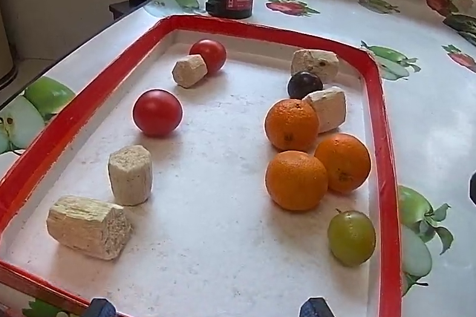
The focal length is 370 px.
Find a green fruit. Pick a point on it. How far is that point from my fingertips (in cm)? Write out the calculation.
Where the fingertips would meet: at (206, 306), depth ≈ 13.1 cm
Green fruit: at (351, 233), depth ≈ 18.0 cm
Forward = object depth - fingertip depth = 18.0 - 13.1 = 4.9 cm
Right of the fingertips ≈ 7.4 cm
Down from the fingertips ≈ -2.2 cm
Straight-line distance = √(forward² + right² + down²) = √(4.9² + 7.4² + (-2.2)²) = 9.1 cm
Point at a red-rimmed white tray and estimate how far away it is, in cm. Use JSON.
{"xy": [213, 274], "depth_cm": 18.3}
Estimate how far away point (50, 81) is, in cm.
27.1
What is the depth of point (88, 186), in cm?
21.9
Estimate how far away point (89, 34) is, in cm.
172.1
